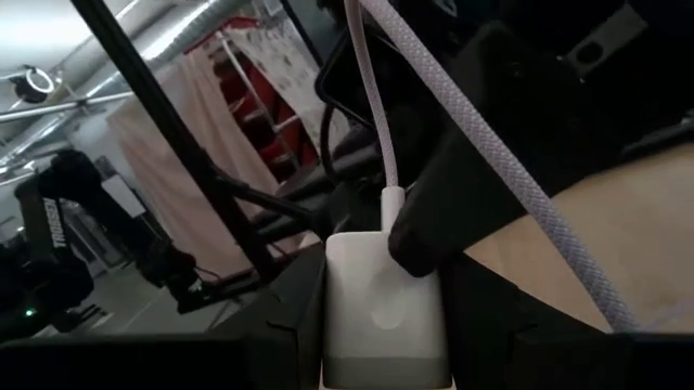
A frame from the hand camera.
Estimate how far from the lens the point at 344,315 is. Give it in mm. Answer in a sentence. The z-distance from the camera to the point at 344,315 is 82 mm.
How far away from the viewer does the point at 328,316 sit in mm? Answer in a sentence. The camera is separated from the point at 328,316 by 73 mm.
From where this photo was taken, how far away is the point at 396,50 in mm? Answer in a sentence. The z-distance from the camera to the point at 396,50 is 166 mm.
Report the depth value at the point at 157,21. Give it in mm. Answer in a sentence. The point at 157,21 sits 2953 mm from the camera.
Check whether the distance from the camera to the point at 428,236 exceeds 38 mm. Yes
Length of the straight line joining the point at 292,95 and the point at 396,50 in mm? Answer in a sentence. The Euclidean distance from the point at 292,95 to the point at 396,50 measures 2298 mm.
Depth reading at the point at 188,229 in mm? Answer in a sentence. The camera sees the point at 188,229 at a depth of 2187 mm.
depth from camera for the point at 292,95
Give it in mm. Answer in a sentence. The estimated depth of the point at 292,95 from the camera is 2343 mm.
